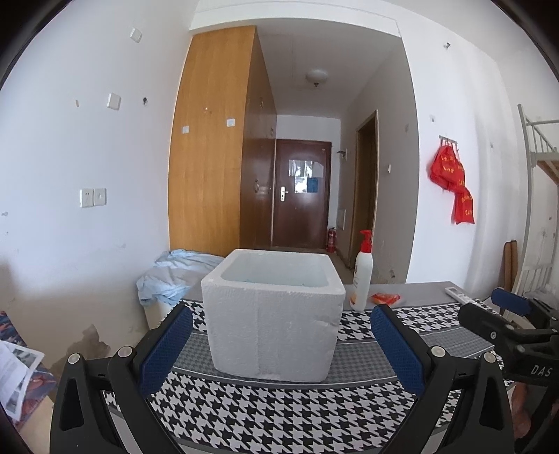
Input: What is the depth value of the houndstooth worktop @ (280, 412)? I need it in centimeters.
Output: That's 22.1 cm.
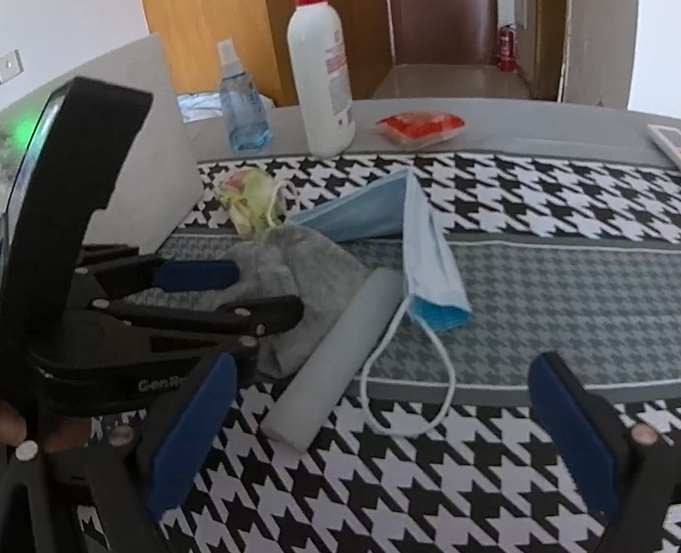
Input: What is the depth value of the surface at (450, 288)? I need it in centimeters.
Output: That's 18.9 cm.
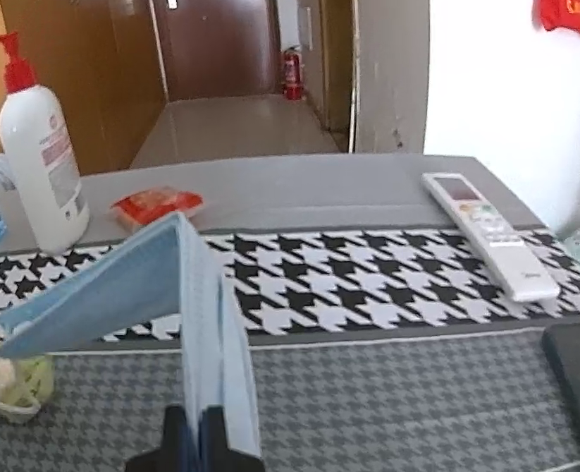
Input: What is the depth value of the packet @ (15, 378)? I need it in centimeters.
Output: That's 18.8 cm.
